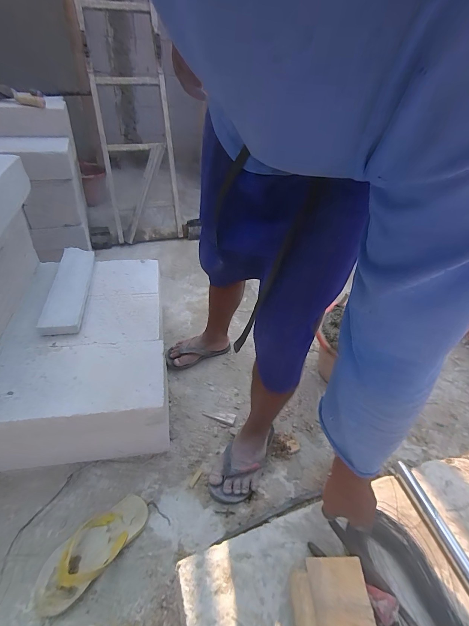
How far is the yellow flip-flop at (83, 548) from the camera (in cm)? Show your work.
Endpoints: (140, 497), (33, 611)
Physical size: about 32.8 cm
Size in the image = sqrt((140 - 33)^2 + (611 - 497)^2) = 156 px
Focal length: about 300 px
Distance = focal length * physical size / size in the image = 300 * 32.8 / 156 = 63.1 cm
